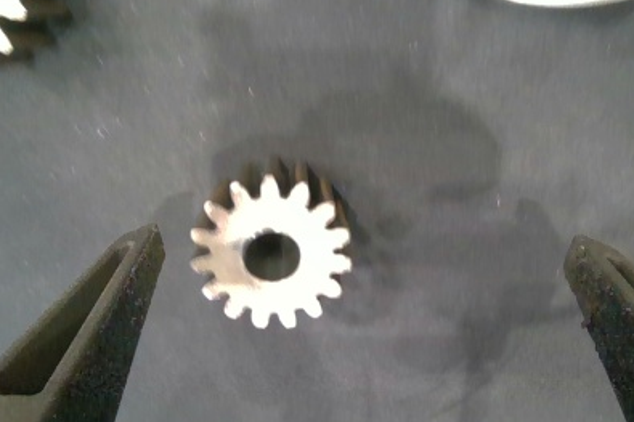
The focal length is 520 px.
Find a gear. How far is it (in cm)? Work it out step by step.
Location: (276, 262)
Edge pixels: (237, 182), (305, 312)
Apparent size = √((305 - 237)² + (312 - 182)²) = 147 px
Actual size ≈ 3.9 cm
Distance from the camera = focal length × actual size / apparent size = 520 × 3.9 / 147 = 13.8 cm
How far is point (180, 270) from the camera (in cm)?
16.2
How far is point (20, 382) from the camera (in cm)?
8.0
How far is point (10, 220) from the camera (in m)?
0.152
